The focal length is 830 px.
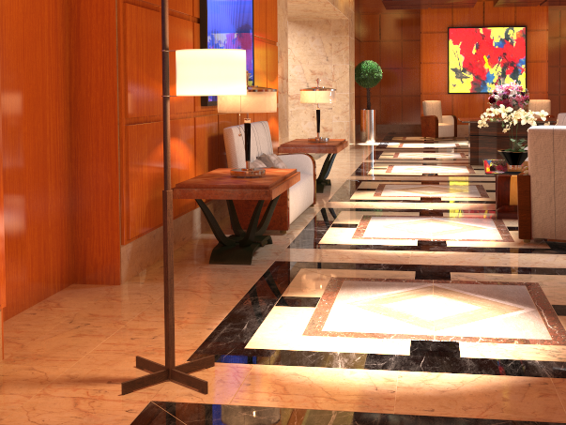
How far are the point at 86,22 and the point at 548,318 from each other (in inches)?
131

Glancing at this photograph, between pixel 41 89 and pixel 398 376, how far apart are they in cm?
276

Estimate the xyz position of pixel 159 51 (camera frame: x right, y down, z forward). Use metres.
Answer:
(-0.91, -1.18, 5.99)

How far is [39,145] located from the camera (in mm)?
5017

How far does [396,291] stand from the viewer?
5.27 meters

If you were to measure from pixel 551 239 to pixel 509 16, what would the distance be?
15.4 m

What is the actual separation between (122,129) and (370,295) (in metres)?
1.91

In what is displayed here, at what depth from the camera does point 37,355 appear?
13.5 ft

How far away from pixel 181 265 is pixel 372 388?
2.78 meters

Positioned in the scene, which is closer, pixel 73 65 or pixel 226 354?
pixel 226 354

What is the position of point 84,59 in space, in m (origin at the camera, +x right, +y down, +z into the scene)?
(-1.29, -0.99, 5.34)

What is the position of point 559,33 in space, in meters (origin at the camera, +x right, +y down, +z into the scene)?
(7.78, -5.02, 22.90)

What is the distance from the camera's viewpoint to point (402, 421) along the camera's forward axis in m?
3.25

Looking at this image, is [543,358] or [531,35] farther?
[531,35]

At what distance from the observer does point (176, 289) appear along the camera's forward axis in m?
5.38

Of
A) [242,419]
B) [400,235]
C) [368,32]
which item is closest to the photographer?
[242,419]

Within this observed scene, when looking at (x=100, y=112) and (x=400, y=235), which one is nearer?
(x=100, y=112)

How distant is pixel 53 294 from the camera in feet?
17.4

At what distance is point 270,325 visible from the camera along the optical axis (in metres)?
4.56

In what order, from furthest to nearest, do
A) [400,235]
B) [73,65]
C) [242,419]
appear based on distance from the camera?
[400,235] > [73,65] > [242,419]

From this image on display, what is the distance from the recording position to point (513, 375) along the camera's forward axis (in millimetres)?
3736

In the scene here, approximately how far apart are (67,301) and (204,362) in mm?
1577

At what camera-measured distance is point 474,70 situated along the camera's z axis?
21.3 metres
